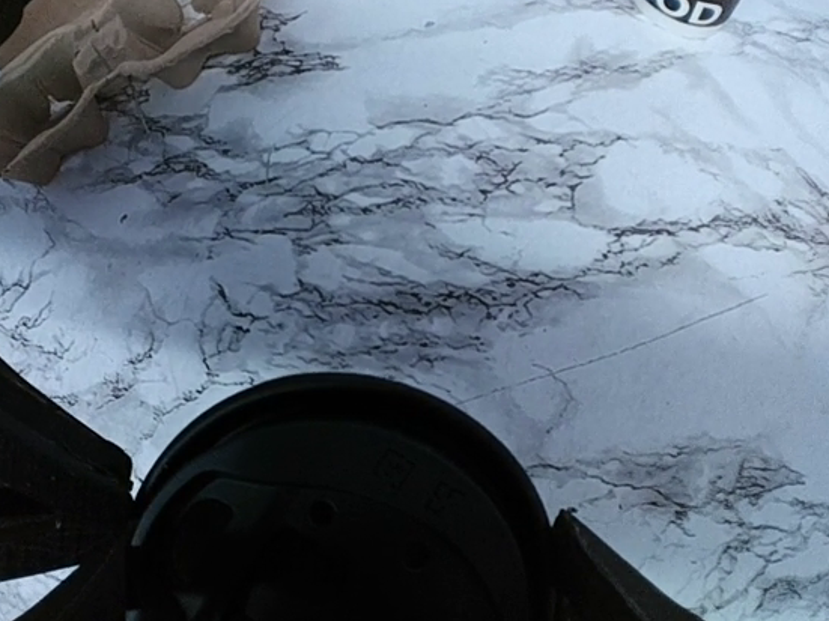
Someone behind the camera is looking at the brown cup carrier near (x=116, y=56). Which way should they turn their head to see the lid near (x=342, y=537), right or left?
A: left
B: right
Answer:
B
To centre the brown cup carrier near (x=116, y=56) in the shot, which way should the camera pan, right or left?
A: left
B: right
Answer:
A
